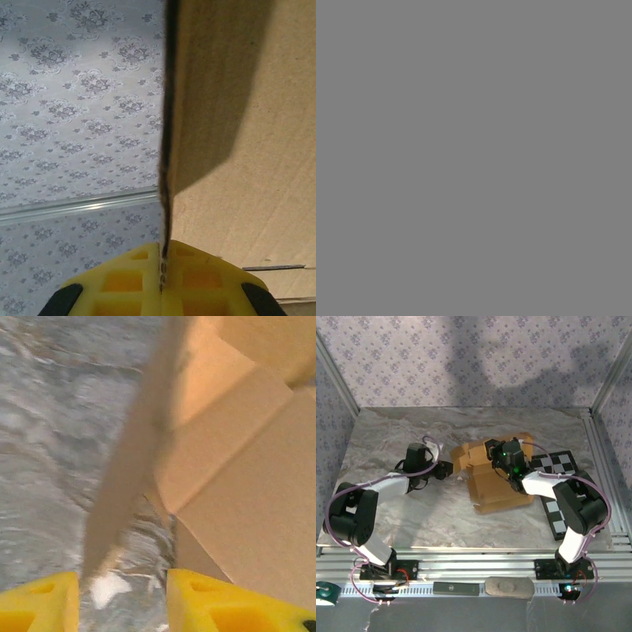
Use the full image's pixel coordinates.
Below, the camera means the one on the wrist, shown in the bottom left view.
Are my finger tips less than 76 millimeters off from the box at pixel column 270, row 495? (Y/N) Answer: N
